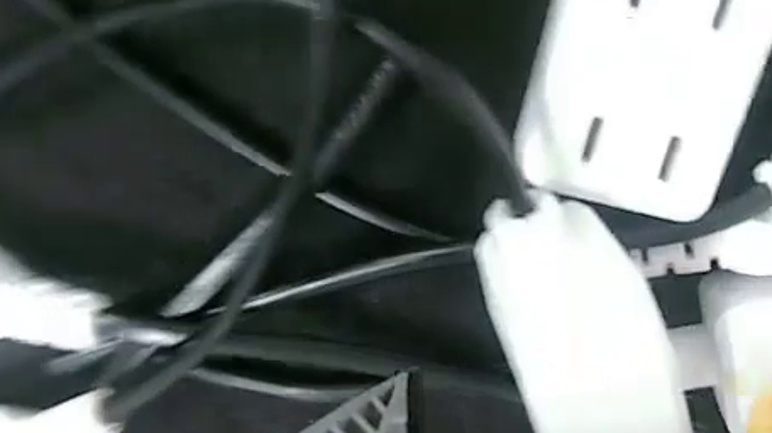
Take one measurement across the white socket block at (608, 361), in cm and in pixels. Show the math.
Real span ≈ 2.2 cm
Edges: (521, 395), (670, 338)
Span in the image = √((670 − 521)² + (395 − 338)²) = 160 px
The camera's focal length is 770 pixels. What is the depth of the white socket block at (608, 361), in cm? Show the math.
Depth = focal length × real span ÷ span in the image = 770 × 2.2 ÷ 160 = 10.6 cm
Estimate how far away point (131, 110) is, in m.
0.12
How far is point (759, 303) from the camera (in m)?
0.12
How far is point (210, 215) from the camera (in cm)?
13.1
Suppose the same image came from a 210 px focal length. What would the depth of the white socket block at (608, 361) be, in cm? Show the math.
Depth = focal length × real span ÷ span in the image = 210 × 2.2 ÷ 160 = 2.9 cm
